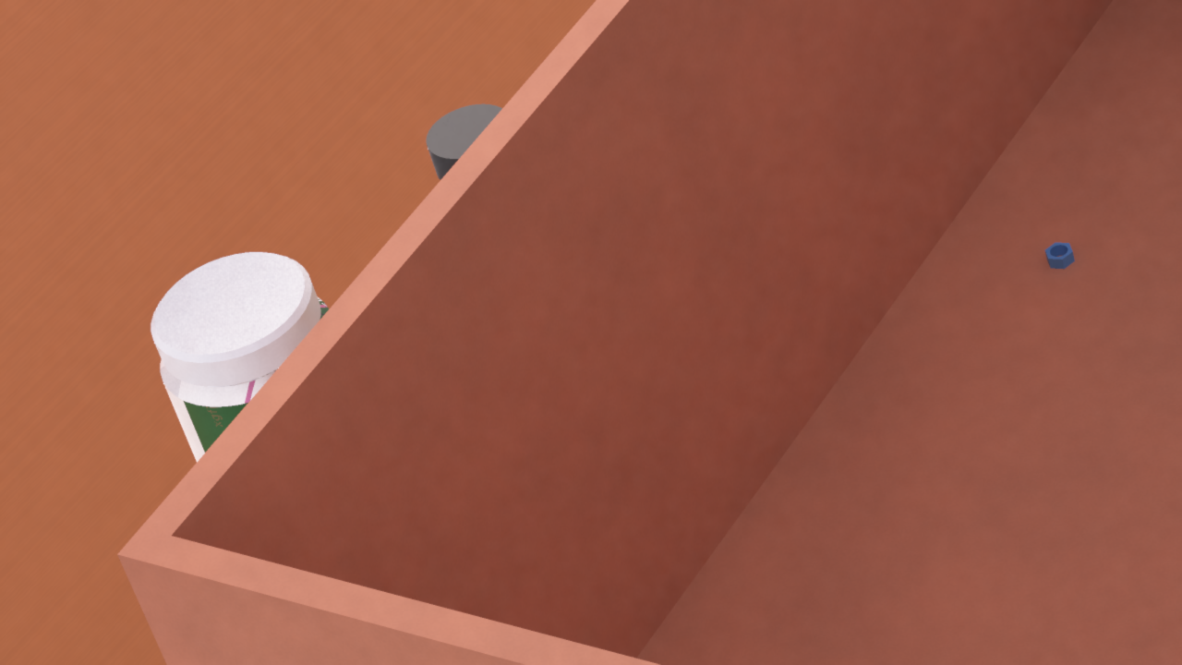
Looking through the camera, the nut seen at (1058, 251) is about 1.40 metres away.
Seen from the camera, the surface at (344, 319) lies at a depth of 1.11 metres.
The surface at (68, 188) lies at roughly 1.76 metres from the camera.
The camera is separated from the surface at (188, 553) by 1.05 metres.
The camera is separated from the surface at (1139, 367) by 1.34 metres.
